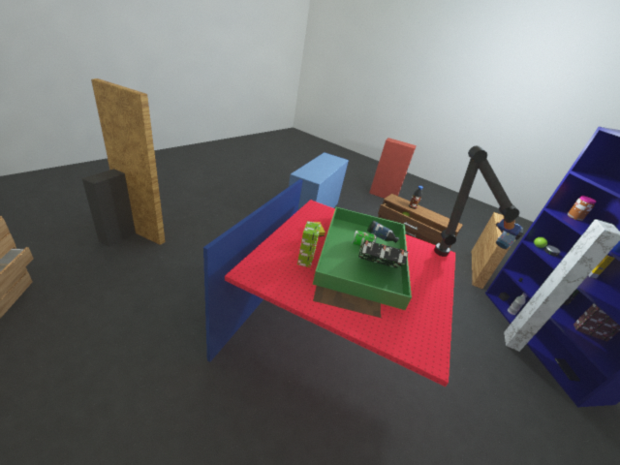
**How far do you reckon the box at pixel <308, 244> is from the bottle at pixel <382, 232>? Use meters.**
0.5 m

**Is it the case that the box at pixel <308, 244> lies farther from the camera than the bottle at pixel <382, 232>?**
nope

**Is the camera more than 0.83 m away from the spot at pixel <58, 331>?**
yep

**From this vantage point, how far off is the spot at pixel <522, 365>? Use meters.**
2.0 m

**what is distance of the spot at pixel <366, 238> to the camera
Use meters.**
1.5 m

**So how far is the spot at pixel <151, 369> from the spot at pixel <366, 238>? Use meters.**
1.3 m

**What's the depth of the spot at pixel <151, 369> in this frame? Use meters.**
1.5 m

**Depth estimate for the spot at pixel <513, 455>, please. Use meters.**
1.5 m

